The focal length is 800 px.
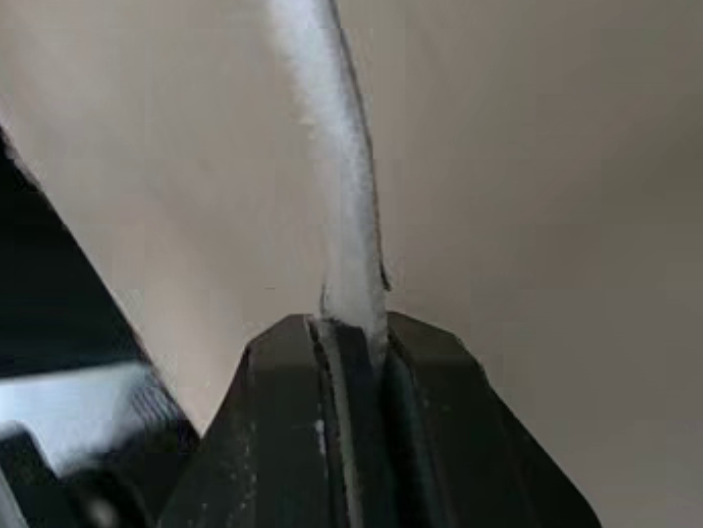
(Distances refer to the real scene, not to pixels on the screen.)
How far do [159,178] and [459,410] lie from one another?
91 millimetres

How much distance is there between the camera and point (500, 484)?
0.065 meters

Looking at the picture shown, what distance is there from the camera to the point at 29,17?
18.2 centimetres

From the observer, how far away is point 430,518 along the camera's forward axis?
6.1cm

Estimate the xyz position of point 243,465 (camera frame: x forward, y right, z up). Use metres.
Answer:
(0.064, -0.009, -0.016)

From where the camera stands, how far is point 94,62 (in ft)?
0.524

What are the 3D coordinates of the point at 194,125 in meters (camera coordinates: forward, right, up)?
(0.132, -0.027, 0.023)

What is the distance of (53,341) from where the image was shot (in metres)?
0.749

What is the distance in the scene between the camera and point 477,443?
67mm

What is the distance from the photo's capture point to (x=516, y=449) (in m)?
0.068

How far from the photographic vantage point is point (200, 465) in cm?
6.6

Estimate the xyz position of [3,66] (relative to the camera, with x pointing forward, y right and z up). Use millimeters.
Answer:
(199, -91, 51)

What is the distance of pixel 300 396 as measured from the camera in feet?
0.231

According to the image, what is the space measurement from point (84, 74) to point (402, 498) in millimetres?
130
